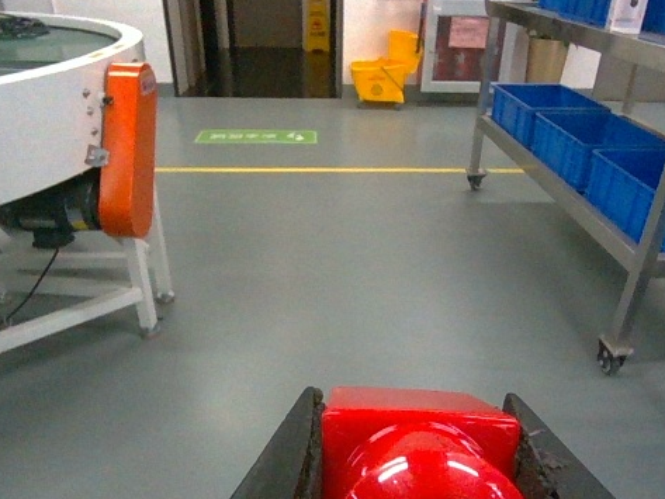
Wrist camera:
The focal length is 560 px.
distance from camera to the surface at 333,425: 8 cm
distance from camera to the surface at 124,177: 145 cm
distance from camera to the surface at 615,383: 163 cm
